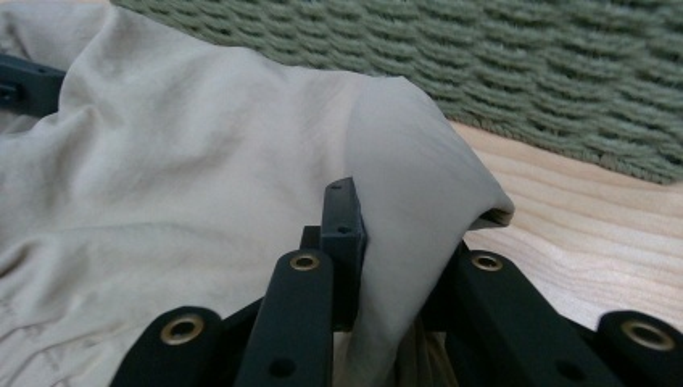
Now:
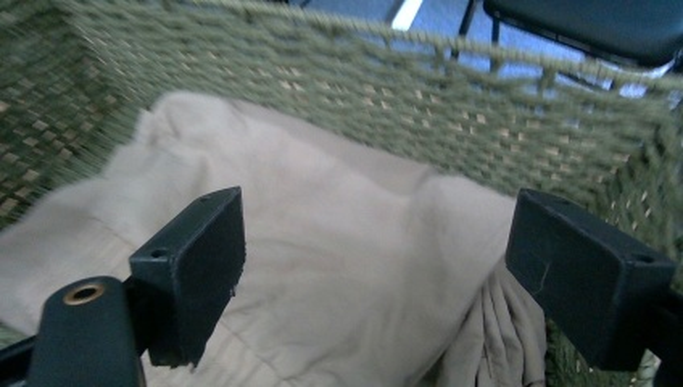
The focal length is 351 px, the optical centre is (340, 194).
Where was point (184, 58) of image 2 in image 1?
out of view
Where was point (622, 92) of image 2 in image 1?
out of view
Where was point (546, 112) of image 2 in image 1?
out of view
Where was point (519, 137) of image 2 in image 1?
out of view
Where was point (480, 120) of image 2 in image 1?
out of view
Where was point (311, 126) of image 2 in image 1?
out of view
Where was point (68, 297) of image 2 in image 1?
on the gripper
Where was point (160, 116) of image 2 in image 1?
out of view
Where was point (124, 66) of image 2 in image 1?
out of view
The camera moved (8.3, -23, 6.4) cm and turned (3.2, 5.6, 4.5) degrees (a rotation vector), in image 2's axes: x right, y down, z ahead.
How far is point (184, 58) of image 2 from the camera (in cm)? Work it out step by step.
Match in image 1: out of view, so can't triangulate
Estimated depth ≈ 23.5 cm
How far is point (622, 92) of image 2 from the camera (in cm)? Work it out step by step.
Match in image 1: out of view, so can't triangulate
Estimated depth ≈ 14.7 cm
